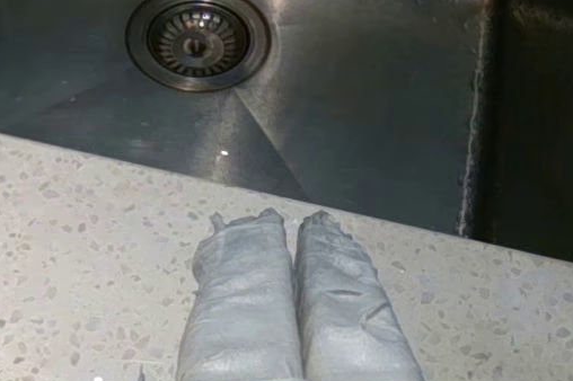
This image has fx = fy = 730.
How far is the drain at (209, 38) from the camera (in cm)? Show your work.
Actual size ≈ 12.2 cm
Endpoints: (126, 38), (267, 38)
Apparent size = 267 - 126 = 141 px
Distance from the camera = focal length × actual size / apparent size = 730 × 12.2 / 141 = 63.2 cm
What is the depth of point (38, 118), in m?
0.585
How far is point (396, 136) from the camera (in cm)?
58.4
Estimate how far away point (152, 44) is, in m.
0.628
